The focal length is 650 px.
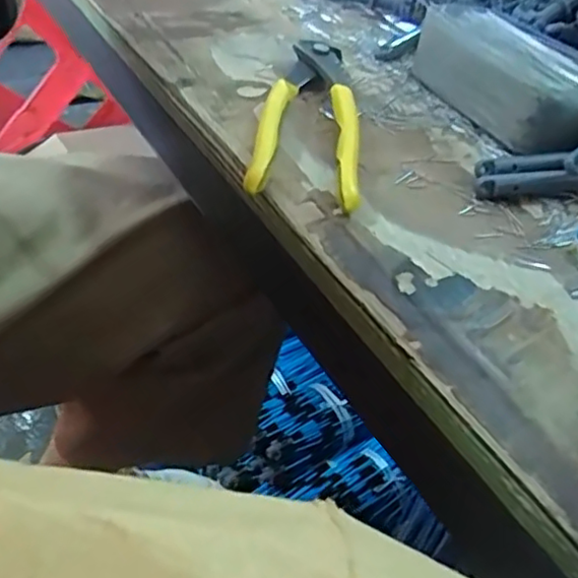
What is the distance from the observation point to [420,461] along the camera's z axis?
0.226 meters

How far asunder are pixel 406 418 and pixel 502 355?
1.56 inches

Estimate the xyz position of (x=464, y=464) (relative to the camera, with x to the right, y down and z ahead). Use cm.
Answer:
(5.6, 5.5, 20.3)

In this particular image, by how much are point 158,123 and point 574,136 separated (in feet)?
0.720

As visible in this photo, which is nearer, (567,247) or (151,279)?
(567,247)

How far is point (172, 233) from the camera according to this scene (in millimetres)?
429

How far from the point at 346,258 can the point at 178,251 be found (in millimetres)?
204

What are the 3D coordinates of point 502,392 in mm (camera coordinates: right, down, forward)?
(69, 34, 208)

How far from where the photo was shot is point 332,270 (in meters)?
0.245

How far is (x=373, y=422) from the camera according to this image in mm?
248

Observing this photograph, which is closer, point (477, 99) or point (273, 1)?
point (477, 99)

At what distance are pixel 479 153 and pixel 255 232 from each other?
0.127 metres

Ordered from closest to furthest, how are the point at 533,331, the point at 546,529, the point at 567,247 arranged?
the point at 546,529 → the point at 533,331 → the point at 567,247

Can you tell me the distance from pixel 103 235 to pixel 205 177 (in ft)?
0.396

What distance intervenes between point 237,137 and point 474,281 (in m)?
0.132

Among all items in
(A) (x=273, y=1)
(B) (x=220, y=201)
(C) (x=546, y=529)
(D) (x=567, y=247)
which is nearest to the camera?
(C) (x=546, y=529)

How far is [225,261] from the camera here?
0.417 meters

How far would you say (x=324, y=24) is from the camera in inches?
17.69

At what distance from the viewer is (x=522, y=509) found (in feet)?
0.605

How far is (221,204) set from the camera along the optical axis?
0.313 metres

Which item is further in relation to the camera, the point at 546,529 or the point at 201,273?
the point at 201,273

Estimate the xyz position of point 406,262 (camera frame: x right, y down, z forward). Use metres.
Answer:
(0.046, -0.010, 0.251)

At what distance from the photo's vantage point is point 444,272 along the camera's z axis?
0.249 metres
